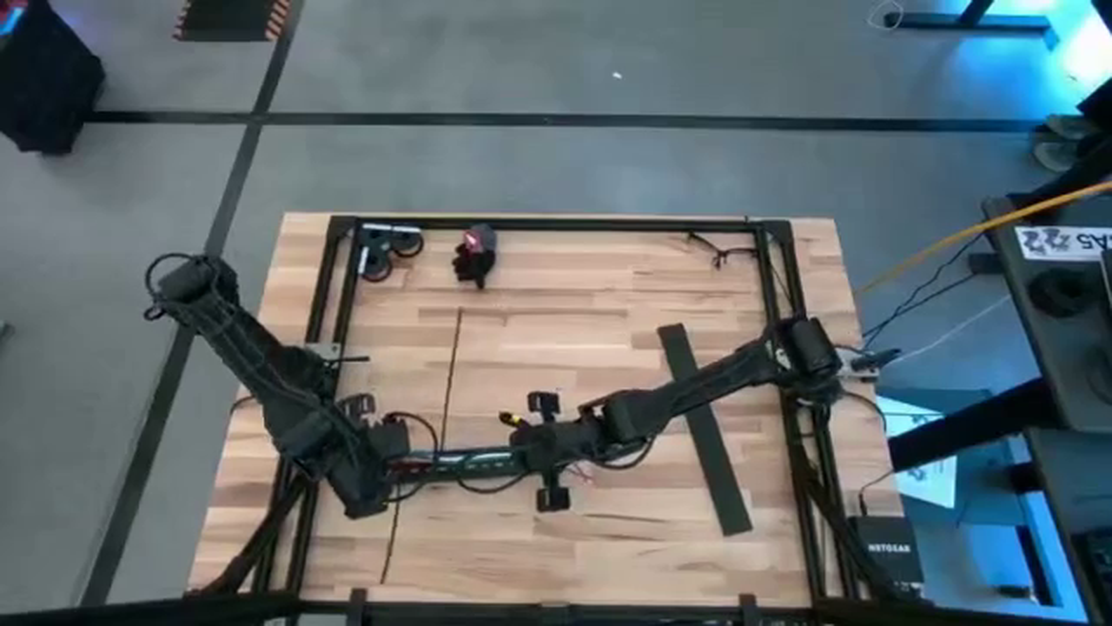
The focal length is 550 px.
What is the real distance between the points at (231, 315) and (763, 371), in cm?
64.9
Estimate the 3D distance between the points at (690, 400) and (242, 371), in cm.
54.7
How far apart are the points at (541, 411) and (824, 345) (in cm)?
41.5
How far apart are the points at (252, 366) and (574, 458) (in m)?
0.42
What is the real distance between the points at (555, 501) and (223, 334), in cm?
49.6
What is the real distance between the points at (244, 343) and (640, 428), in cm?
49.9
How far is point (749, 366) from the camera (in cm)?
67.4
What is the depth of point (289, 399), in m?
0.66
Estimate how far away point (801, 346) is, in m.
0.70
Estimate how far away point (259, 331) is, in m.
0.81
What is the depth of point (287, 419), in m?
0.65
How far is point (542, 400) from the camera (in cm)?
87.5
